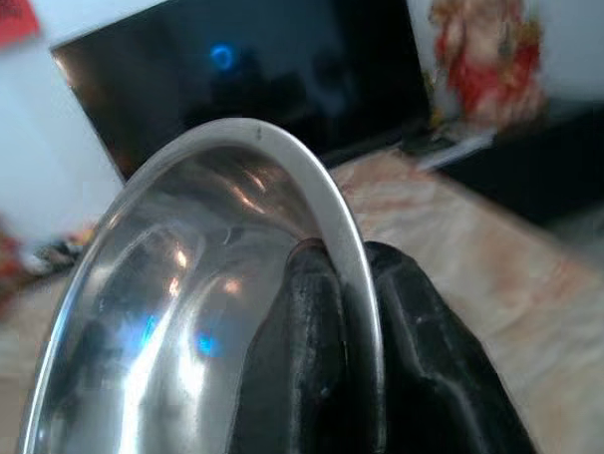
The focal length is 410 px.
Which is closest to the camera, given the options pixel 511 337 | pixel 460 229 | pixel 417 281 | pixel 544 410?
pixel 417 281

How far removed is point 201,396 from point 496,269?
0.330m

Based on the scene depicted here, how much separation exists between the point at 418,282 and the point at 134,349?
0.148 metres

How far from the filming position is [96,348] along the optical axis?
6.95 inches

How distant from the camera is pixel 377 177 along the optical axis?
76.0cm

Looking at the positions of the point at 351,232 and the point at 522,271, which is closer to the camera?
the point at 351,232

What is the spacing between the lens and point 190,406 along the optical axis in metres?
0.158

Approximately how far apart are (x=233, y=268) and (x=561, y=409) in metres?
0.237

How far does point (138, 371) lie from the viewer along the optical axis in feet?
0.571

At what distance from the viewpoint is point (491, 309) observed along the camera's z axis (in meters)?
0.350

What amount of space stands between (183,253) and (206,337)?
0.120ft

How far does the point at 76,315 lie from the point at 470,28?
125.2 cm

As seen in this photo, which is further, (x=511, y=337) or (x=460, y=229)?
(x=460, y=229)

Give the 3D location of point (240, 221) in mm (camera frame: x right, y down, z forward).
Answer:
(-23, -2, 152)

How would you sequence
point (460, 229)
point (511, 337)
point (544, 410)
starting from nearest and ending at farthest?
1. point (544, 410)
2. point (511, 337)
3. point (460, 229)

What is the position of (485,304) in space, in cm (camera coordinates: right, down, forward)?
(16.5, 7.0, 35.8)

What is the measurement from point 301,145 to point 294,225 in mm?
35

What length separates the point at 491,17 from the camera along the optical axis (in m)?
1.090

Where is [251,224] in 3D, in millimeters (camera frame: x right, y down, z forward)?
(-19, -1, 149)

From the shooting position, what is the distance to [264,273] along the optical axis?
0.147 m

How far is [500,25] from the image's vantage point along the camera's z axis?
1097 mm

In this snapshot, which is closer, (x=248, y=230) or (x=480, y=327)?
(x=248, y=230)

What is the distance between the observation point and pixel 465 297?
0.376 meters
